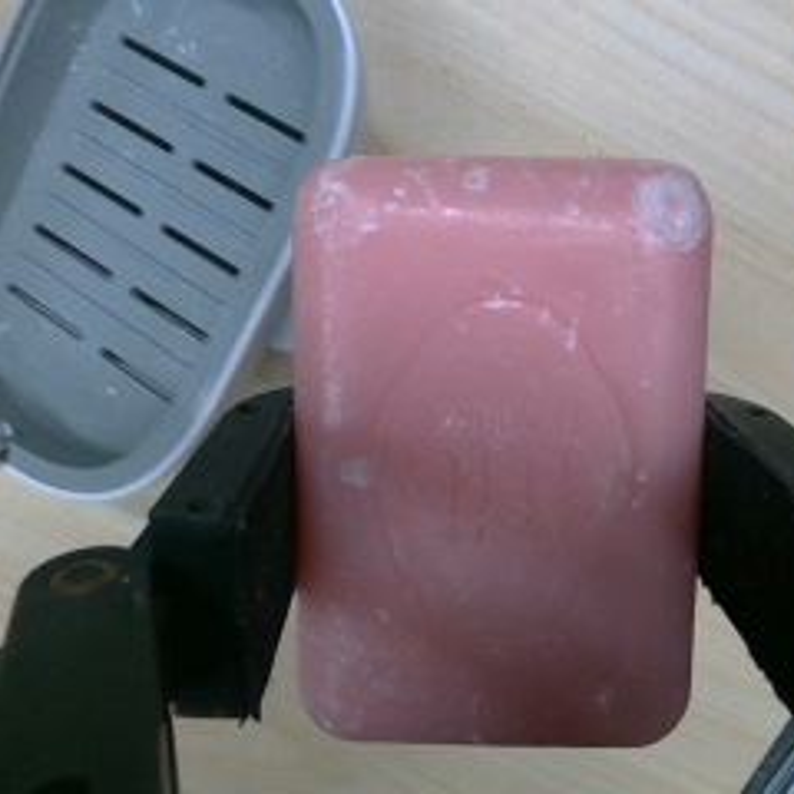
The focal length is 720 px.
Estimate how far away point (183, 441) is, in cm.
16.8
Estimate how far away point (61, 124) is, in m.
0.170
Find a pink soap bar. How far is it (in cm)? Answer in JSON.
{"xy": [504, 276], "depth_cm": 7.8}
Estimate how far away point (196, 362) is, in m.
0.173
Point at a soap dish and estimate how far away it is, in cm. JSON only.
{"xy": [143, 124], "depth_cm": 16.9}
